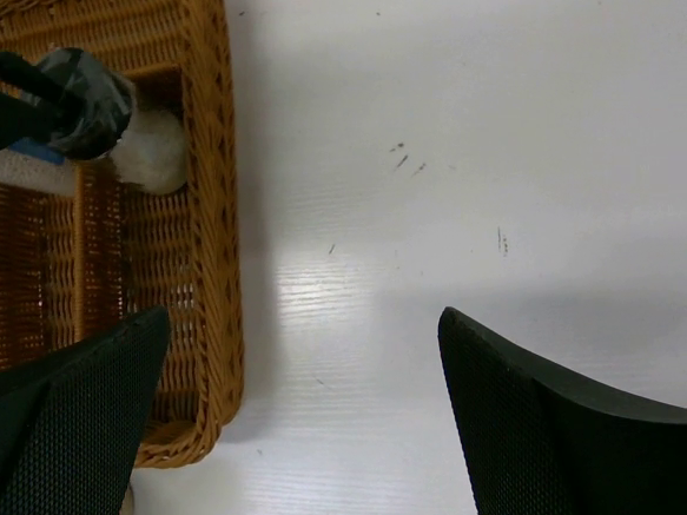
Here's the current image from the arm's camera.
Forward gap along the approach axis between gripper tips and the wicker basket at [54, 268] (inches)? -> 6.4 in along the approach axis.
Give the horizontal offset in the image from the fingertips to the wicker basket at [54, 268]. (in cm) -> Maybe 22.2 cm to the left.
